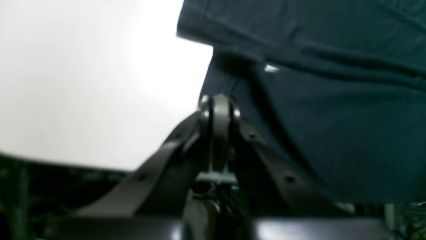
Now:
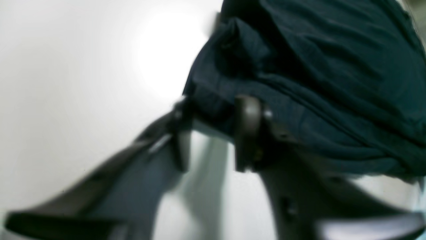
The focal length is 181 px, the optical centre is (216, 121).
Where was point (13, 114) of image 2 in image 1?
[80, 50]
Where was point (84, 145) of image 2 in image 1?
[120, 63]
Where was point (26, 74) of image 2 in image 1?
[81, 29]
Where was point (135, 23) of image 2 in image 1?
out of view
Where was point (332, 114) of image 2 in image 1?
[321, 21]
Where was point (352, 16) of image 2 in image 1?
out of view
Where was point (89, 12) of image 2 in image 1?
out of view
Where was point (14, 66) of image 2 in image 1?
[75, 25]
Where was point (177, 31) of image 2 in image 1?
out of view
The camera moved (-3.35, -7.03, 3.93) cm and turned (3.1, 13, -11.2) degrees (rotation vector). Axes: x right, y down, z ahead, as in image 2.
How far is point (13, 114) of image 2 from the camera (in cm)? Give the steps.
Match in image 1: (80, 50)
Lens distortion: too large to triangulate
Depth ≈ 8.2 cm
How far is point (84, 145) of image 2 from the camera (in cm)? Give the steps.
Match in image 1: (120, 63)
Lens distortion: small
Corrected for the turn = (120, 63) rotated by (-3.1, -13, 11.2) degrees = (77, 41)
Disparity in y = 41 − 145 = -104 px
Pixels from centre = 41 − 121 = -80 px
Depth = (focal length × move down − pixels from centre × move ahead) ÷ disparity = (181 × (-7.03) − (-80) × 3.93) ÷ (-104) = (-1272.43 − (-314.4)) ÷ (-104) = -958.03 ÷ (-104) = 9.2 cm
